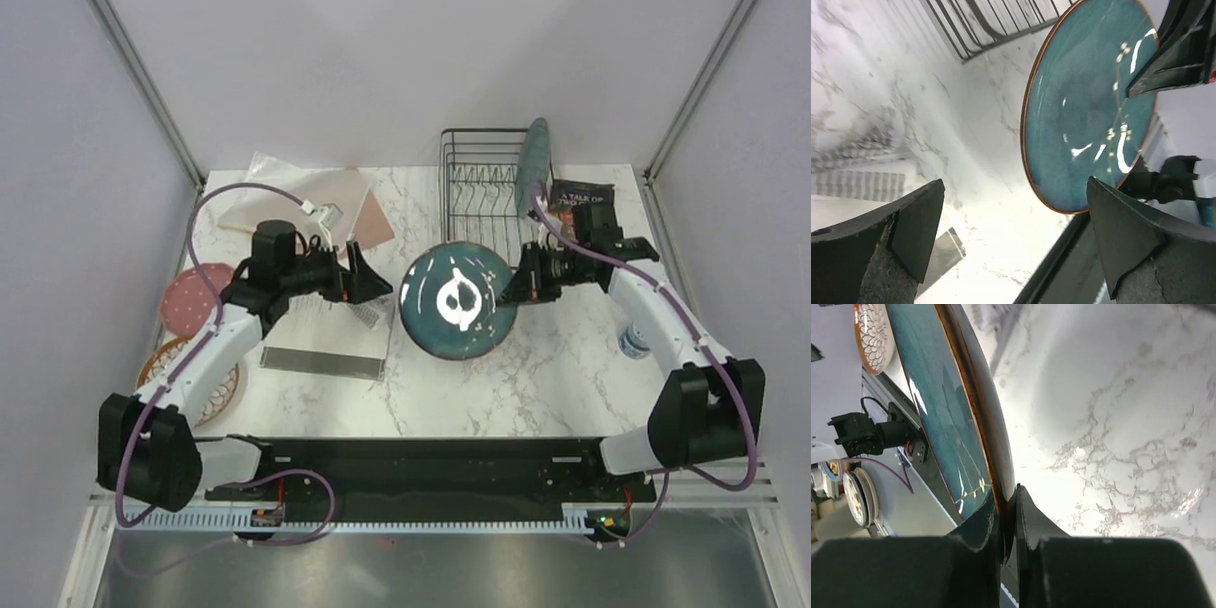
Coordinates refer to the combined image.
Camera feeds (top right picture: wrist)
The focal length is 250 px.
[request] Where does the plate near (1089, 107) sit, left or right, with respect to the gripper?
[reply] right
[request] From the camera, how far is the plate near (1089, 107), in inches?
[reply] 10.1
